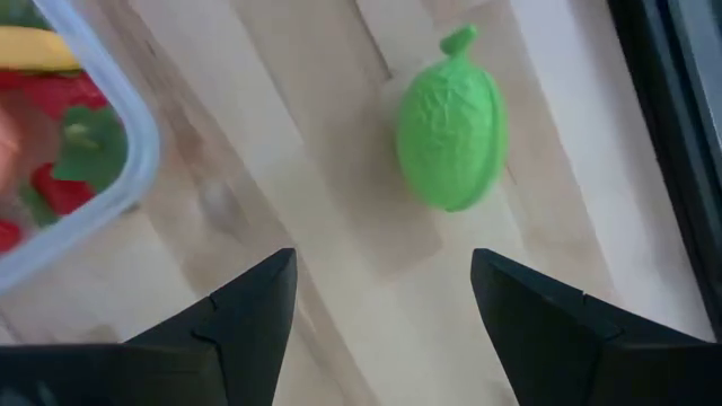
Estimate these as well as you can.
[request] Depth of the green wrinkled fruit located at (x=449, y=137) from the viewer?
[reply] Maybe 6 in.
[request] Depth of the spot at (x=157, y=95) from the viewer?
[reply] Maybe 7 in.
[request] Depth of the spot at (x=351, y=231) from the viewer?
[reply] Maybe 8 in.
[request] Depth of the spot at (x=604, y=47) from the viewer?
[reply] Maybe 8 in.
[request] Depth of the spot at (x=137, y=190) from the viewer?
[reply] Maybe 5 in.
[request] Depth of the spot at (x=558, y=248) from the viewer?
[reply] Maybe 9 in.
